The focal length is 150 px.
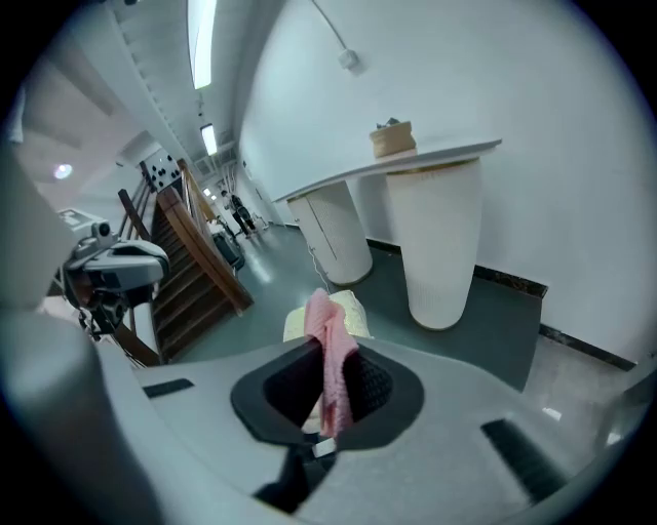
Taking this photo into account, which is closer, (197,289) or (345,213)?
(345,213)

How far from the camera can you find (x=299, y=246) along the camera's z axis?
7.411 ft

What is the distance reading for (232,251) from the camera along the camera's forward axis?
246.1 cm

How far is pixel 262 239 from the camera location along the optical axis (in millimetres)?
3618

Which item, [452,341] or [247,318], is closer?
[452,341]

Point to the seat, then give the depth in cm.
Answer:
(353, 310), 44.7 cm

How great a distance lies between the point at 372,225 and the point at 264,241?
2.779 metres

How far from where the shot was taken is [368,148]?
0.861 meters

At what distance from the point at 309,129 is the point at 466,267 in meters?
1.488

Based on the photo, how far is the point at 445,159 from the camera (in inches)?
8.25

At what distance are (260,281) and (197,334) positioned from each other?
985 mm

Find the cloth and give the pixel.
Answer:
[331,361]

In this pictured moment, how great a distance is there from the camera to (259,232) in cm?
454.3

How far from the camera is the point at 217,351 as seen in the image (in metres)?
1.073

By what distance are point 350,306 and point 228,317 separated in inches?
62.32

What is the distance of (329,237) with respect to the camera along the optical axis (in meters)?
0.957

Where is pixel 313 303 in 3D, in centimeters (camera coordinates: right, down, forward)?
(-1.1, 3.8, 12.1)

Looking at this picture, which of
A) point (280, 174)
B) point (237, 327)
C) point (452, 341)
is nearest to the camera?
point (452, 341)

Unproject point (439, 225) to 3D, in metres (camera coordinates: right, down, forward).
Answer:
(0.309, -0.086, 0.367)
